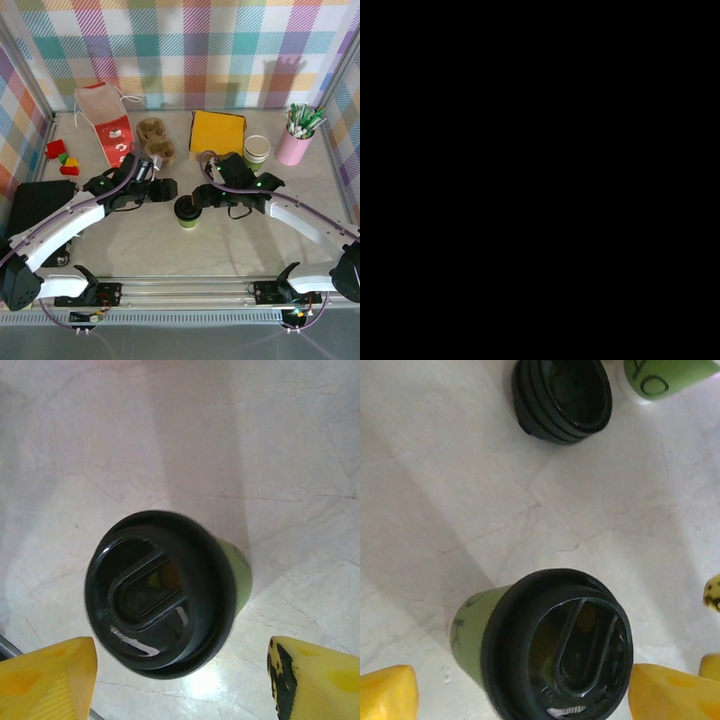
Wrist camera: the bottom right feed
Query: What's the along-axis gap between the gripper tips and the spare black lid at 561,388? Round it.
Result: ~26 centimeters.
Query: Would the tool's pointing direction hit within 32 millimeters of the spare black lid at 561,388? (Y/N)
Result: N.
